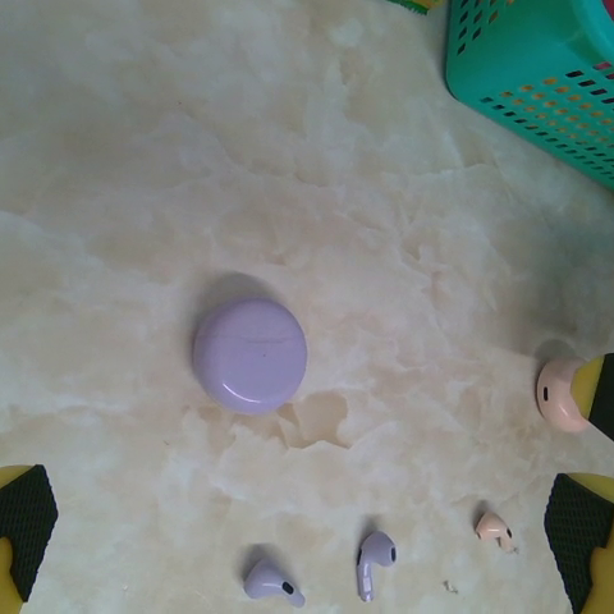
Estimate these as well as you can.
(1) Considering only the image, should the teal basket at (550, 69) be slid left or right to align with the gripper?
Solution: left
(2) Which vertical direction in the frame gets the pink earbud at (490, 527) over to the teal basket at (550, 69)?
Solution: up
(3) Is the end effector offset to the right relative to the pink earbud?
Solution: no
